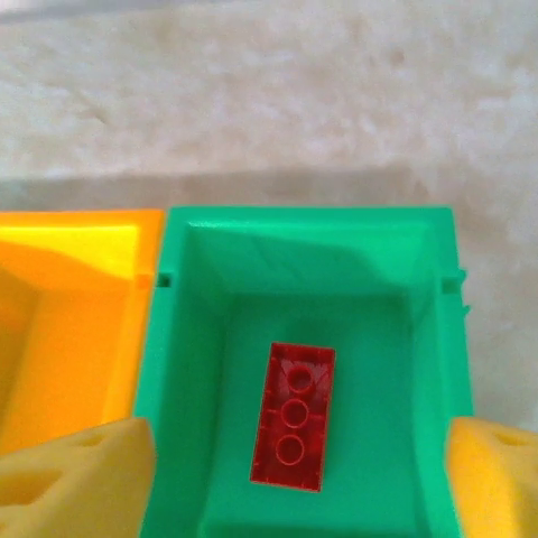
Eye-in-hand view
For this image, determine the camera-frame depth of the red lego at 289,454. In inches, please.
I'd say 7.8 inches.
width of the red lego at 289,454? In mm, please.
About 32 millimetres across.
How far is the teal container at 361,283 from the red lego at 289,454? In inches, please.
3.6 inches or so.
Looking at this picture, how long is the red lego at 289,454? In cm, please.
About 6.3 centimetres, I think.
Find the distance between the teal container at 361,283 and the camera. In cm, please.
Around 22.9 centimetres.
